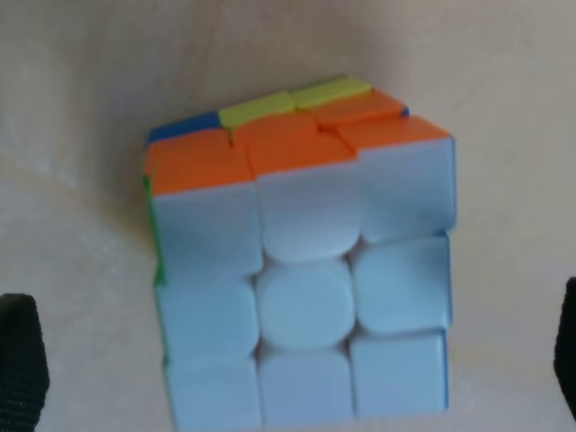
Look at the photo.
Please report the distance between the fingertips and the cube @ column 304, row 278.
Straight-line range from the fingertips to the cube @ column 304, row 278: 0.6in.

